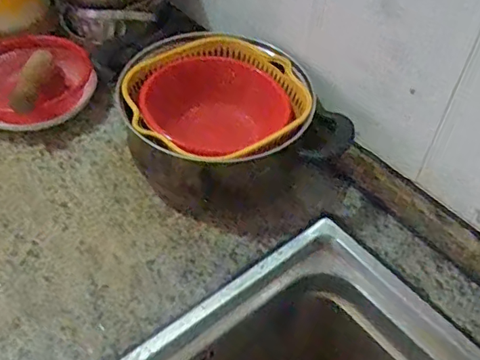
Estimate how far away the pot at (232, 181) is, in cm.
65.4
